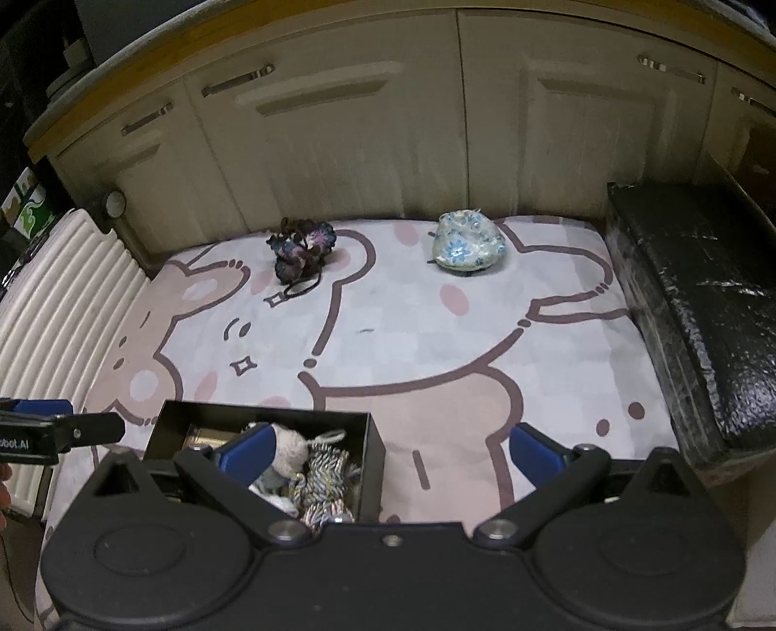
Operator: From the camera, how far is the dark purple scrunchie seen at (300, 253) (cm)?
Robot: I'd estimate 42.1 centimetres.
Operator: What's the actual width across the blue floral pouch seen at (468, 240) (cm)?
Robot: 8.7 centimetres or so.
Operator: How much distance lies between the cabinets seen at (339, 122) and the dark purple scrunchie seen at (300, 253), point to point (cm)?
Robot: Roughly 17.1 centimetres in a straight line.
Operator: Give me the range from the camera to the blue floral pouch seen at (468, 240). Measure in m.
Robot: It's roughly 0.406 metres from the lens.
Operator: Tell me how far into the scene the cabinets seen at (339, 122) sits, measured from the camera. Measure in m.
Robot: About 0.381 metres.
